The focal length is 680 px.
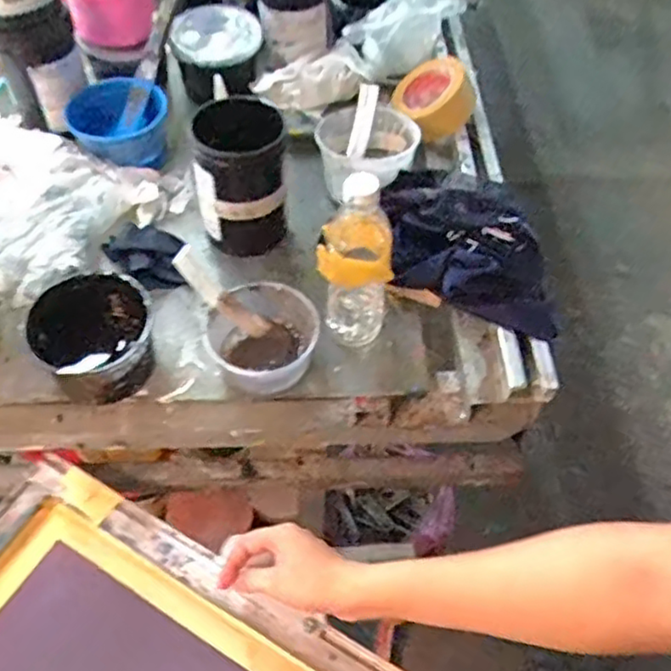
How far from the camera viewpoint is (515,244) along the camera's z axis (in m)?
0.756

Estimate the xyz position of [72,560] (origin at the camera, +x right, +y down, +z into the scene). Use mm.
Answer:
(-279, 239, 717)

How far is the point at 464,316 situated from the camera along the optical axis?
2.529 feet

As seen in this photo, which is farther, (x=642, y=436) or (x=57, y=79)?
(x=642, y=436)

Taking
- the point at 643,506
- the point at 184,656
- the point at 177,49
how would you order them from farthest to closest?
1. the point at 643,506
2. the point at 177,49
3. the point at 184,656

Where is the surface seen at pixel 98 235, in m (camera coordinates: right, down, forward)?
(-0.284, -0.120, 0.810)

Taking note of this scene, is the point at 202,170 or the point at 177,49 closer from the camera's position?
the point at 202,170

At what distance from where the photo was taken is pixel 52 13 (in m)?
0.789

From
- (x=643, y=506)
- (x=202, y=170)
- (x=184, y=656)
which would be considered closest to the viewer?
(x=184, y=656)

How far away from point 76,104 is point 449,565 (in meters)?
0.705

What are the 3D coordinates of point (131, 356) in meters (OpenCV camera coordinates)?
(-0.199, 0.020, 0.657)

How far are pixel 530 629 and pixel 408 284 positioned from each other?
40.1cm

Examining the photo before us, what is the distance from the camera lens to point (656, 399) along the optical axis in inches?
62.64

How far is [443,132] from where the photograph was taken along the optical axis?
2.967 ft

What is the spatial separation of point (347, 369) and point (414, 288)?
12.4 cm

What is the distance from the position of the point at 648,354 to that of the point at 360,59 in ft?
3.491

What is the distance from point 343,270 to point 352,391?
14.4 centimetres

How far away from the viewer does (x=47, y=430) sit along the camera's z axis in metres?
0.747

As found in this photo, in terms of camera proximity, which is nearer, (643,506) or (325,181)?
(325,181)

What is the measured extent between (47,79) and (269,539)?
0.618 metres

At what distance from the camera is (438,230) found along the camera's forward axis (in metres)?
0.787

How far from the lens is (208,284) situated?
2.225ft

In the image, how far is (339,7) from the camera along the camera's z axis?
1.001 meters
